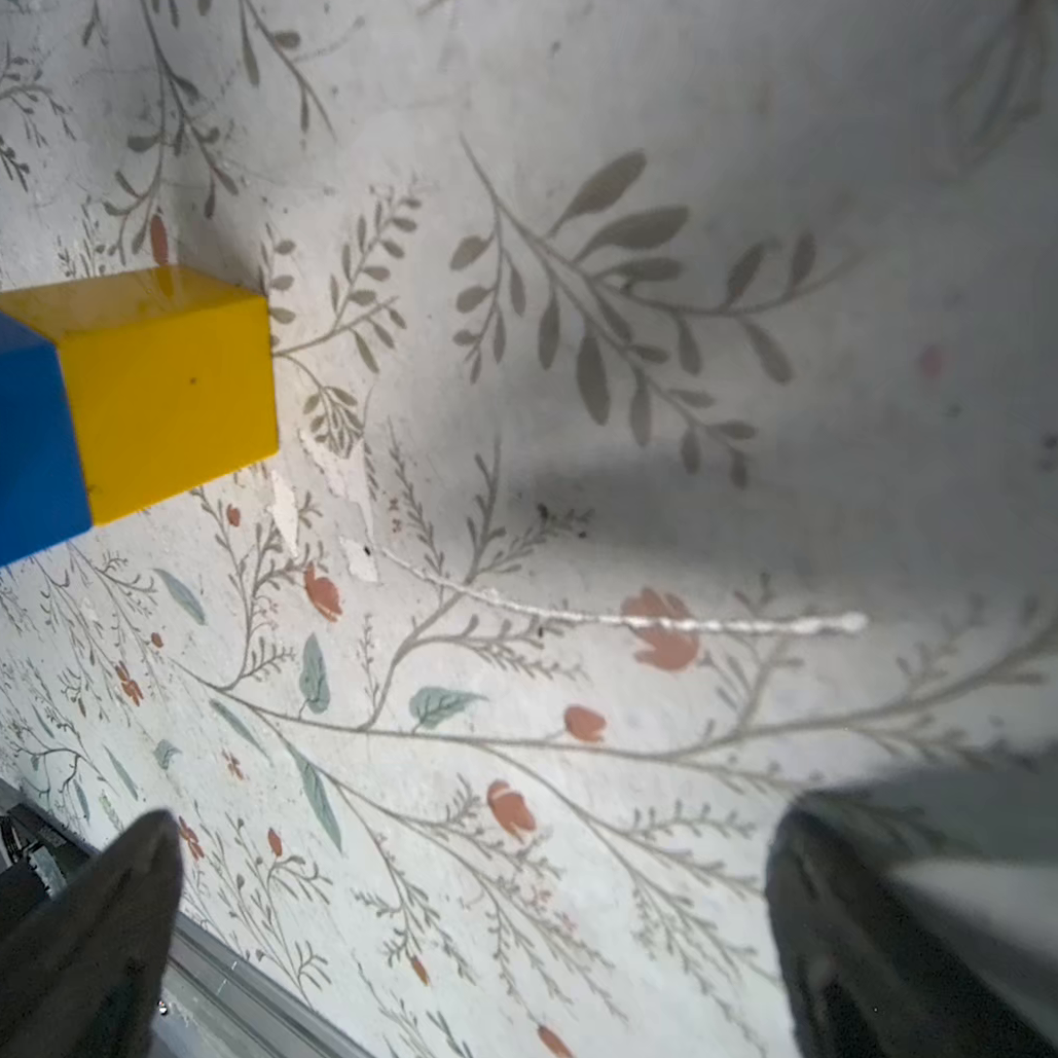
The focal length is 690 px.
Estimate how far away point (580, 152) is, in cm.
8.4
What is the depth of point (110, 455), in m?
0.12
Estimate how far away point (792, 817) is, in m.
0.09
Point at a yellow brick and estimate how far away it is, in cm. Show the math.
Pixel: (159, 336)
Edge pixels: (69, 400), (267, 319)
Apparent span = sqrt((267 - 69)**2 + (400 - 319)**2) = 214 px
Real span ~ 3.7 cm
Depth = focal length * real span / apparent span = 690 * 3.7 / 214 = 11.9 cm
